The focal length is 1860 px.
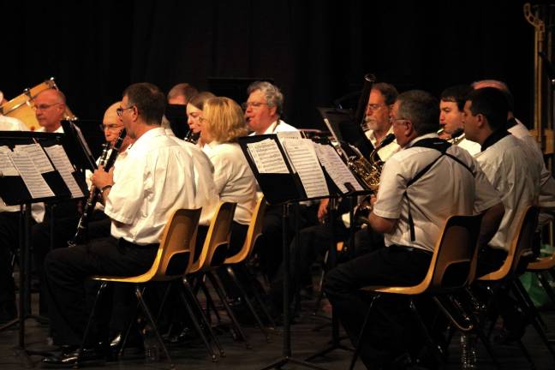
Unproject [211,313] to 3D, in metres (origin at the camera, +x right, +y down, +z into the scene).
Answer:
(-0.49, 0.96, 13.81)

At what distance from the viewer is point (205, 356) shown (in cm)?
1078

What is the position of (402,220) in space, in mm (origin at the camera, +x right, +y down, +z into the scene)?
(612, 175, 9141)

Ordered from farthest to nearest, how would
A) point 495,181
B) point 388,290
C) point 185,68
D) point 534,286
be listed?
point 185,68
point 534,286
point 495,181
point 388,290

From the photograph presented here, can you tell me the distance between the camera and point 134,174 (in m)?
10.00

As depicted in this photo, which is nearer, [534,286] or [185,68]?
[534,286]

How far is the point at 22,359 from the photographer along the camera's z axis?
10398 mm

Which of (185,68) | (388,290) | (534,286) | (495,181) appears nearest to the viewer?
(388,290)

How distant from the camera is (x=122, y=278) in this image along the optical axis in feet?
33.0

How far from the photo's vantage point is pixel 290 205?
12.3 metres

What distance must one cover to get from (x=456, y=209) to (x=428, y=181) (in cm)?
29

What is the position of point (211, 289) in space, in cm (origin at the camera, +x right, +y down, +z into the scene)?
(-55, 87, 1559)

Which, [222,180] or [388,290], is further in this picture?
[222,180]

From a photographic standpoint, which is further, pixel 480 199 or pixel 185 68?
pixel 185 68

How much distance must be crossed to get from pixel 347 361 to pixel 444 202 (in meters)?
1.65

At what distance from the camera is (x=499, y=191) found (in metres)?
10.6

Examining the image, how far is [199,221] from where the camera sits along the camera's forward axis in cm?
1107

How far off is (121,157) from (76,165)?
1794mm

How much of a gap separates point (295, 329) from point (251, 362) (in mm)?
2018

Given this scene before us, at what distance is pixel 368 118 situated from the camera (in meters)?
13.6

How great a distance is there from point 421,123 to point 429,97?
0.49ft

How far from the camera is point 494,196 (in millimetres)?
9617

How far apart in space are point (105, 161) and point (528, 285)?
370 cm
